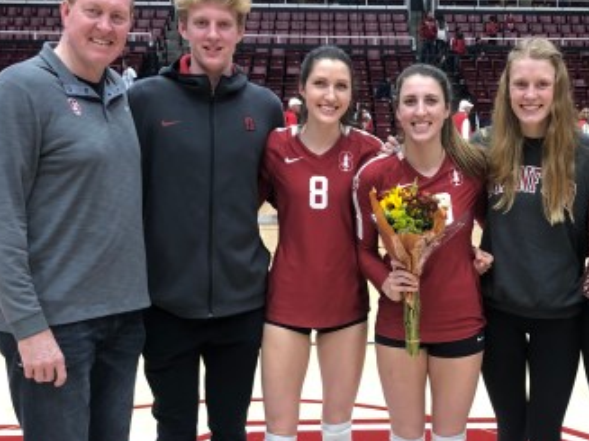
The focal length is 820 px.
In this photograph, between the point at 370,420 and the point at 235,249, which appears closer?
the point at 235,249

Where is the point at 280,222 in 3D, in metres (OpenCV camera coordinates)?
(-0.04, 0.01, 2.18)

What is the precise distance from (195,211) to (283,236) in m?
0.24

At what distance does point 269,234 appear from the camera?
309 inches

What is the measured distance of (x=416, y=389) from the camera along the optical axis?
82.4 inches

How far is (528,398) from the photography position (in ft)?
7.09

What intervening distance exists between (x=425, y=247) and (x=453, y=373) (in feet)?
1.15

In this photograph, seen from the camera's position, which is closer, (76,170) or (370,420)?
(76,170)

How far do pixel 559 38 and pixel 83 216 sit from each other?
1593 cm

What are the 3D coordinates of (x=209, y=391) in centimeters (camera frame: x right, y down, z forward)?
(-22, 44, 215)

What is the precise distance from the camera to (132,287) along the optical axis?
191cm

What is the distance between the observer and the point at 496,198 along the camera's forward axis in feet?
6.82

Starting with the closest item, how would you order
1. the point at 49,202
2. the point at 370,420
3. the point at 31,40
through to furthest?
the point at 49,202 → the point at 370,420 → the point at 31,40

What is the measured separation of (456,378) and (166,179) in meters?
0.88

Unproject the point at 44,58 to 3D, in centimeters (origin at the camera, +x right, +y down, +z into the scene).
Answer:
(-54, -35, 188)

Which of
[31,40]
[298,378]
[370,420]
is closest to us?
[298,378]

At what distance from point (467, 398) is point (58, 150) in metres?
1.15

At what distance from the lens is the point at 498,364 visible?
81.7 inches

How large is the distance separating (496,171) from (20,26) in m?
16.6

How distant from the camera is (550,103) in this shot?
2045 millimetres

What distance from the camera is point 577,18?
1710cm

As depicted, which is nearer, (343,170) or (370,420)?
(343,170)

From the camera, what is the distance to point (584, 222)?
2047mm
